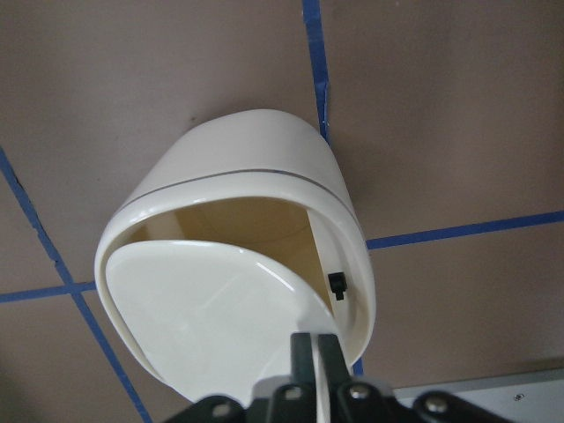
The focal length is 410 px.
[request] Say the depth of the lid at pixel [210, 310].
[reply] 6.9 inches or so.
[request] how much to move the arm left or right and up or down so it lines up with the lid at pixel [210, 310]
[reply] Just 1.7 inches left and 0.6 inches up.
